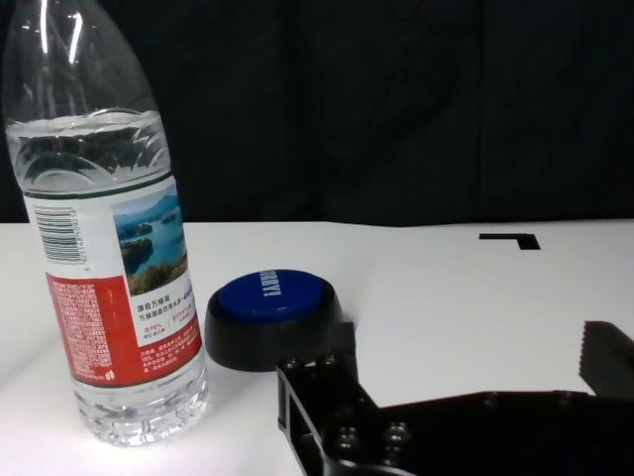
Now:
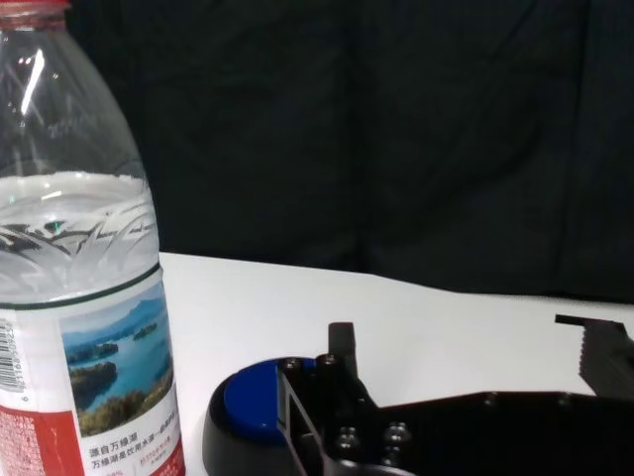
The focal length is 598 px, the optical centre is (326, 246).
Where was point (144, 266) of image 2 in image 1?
[163, 168]
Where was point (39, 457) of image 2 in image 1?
[99, 315]
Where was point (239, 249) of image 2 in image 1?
[205, 212]
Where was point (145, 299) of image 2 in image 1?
[166, 194]
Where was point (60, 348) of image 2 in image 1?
[113, 227]
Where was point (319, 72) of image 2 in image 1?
[264, 45]
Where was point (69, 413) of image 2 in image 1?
[121, 277]
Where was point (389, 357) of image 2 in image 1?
[347, 275]
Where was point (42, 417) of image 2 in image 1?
[100, 282]
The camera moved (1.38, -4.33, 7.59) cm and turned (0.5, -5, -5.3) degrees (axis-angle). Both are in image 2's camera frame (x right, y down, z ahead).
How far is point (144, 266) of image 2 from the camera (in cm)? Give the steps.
Match in image 1: (163, 168)
Lens distortion: small
With the camera's turn undone = (163, 168) rotated by (-0.5, 5, 5.3) degrees = (225, 163)
Shift in y = 163 - 266 = -103 px
Pixels from centre = 163 - 246 = -83 px
Depth = (focal length * move down - pixels from centre * move ahead) / shift = (598 * (-4.33) - (-83) * 7.59) / (-103) = (-2589.34 - (-629.97)) / (-103) = -1959.37 / (-103) = 19.0 cm
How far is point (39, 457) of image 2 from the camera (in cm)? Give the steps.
Match in image 1: (99, 315)
Lens distortion: small
With the camera's turn undone = (99, 315) rotated by (-0.5, 5, 5.3) degrees = (151, 300)
Shift in y = 300 - 457 = -157 px
Pixels from centre = 300 - 246 = 54 px
Depth = (focal length * move down - pixels from centre * move ahead) / shift = (598 * (-4.33) - 54 * 7.59) / (-157) = (-2589.34 - 409.86) / (-157) = -2999.2 / (-157) = 19.1 cm
